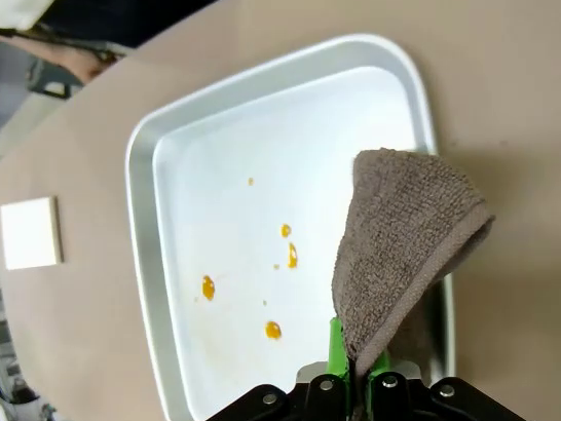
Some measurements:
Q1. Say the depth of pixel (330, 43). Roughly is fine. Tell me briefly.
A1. Along the camera's viewing axis, pixel (330, 43) is 24 centimeters out.

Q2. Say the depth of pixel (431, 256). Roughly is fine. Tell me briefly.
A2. Along the camera's viewing axis, pixel (431, 256) is 11 centimeters out.

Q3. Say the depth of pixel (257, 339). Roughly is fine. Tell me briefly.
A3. Along the camera's viewing axis, pixel (257, 339) is 31 centimeters out.

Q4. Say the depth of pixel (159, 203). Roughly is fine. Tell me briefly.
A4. Along the camera's viewing axis, pixel (159, 203) is 37 centimeters out.

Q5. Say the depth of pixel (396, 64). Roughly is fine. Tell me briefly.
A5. Along the camera's viewing axis, pixel (396, 64) is 23 centimeters out.

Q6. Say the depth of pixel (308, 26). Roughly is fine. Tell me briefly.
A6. Along the camera's viewing axis, pixel (308, 26) is 27 centimeters out.

